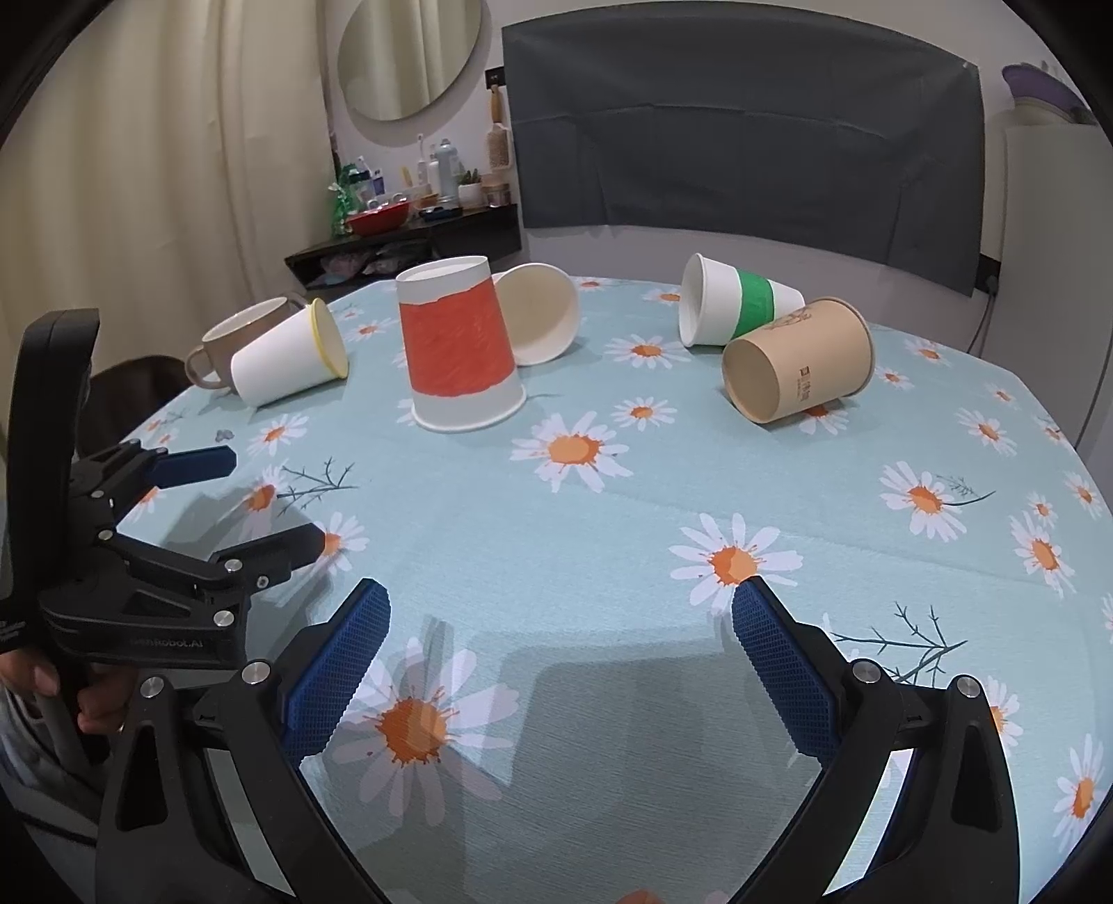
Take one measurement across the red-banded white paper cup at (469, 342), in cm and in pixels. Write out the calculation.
Real span ≈ 5.8 cm
Edge pixels: (406, 352), (508, 337)
Span in pixels = √((508 − 406)² + (352 − 337)²) = 103 px
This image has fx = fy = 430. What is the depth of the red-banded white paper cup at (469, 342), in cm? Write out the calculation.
Distance from the camera = focal length × real span ÷ span in pixels = 430 × 5.8 ÷ 103 = 24.2 cm
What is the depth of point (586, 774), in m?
0.101
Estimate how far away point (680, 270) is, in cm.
90.7
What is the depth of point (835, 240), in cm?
68.9
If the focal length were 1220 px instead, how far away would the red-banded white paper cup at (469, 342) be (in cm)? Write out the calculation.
Distance from the camera = focal length × real span ÷ span in pixels = 1220 × 5.8 ÷ 103 = 68.7 cm
